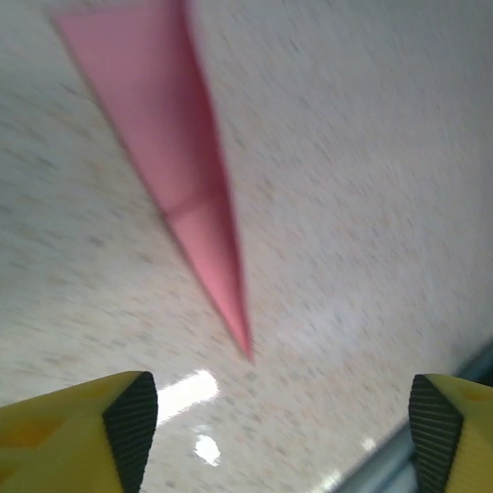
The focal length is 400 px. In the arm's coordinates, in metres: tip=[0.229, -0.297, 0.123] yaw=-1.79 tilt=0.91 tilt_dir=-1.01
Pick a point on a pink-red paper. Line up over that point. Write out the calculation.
Pink-red paper: pixel (135, 51)
Going straight down, the gripper lands at: (112, 344)
Gap right in the picture ≈ 0.003 m
Gap up in the picture ≈ 0.139 m
Picture right, in the arm's axes = (cos(yaw), sin(yaw)) = (cos(-1.79), sin(-1.79)) = (-0.217, -0.976)
Picture up, in the arm's axes = (-sin(yaw), cos(yaw)) = (0.976, -0.217)
Move = gap right * picture right + gap up * picture up = 0.003 * (-0.217, -0.976) + 0.139 * (0.976, -0.217) = (0.135, -0.033) m
Target = tip + move = (0.229, -0.297) + (0.135, -0.033) = (0.364, -0.330) m
Length of the move = sqrt(0.135^2 + (-0.033)^2) = 0.139 m
Lined up before the move (within 0.02 m)? 0.139 >= 0.02, so no
